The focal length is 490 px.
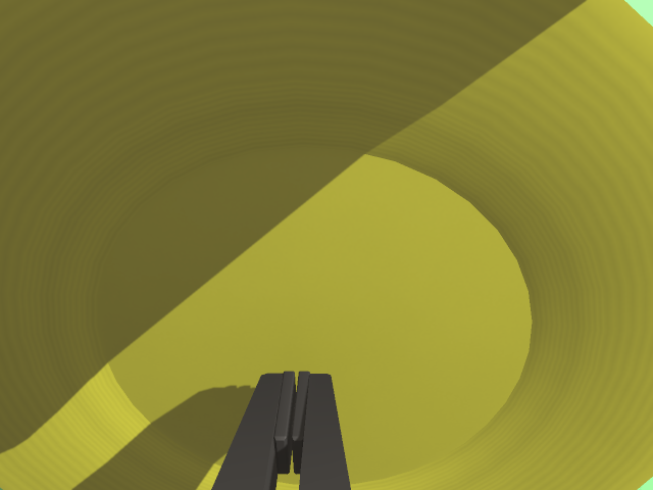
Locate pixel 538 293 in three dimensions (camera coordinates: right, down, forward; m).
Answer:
(0.045, 0.010, 0.102)

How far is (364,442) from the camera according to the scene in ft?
0.421

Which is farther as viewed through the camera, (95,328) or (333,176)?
(95,328)

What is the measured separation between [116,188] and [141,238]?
1.2 centimetres

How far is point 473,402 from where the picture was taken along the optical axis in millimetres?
120

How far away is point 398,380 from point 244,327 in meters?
0.039

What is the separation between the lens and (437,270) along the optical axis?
0.101 metres

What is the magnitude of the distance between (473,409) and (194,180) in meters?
0.086

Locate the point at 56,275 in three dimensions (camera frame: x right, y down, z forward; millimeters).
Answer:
(-54, 6, 101)

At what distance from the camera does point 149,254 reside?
0.335ft

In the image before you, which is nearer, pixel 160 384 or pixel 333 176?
pixel 333 176

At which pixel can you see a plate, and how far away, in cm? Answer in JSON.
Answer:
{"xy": [321, 229], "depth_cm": 9.8}

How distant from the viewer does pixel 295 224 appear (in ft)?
0.319

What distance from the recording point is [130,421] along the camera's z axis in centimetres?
12.5

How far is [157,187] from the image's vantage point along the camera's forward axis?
0.094 meters

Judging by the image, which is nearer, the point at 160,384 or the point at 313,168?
the point at 313,168

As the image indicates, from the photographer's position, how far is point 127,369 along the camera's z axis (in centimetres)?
11.8
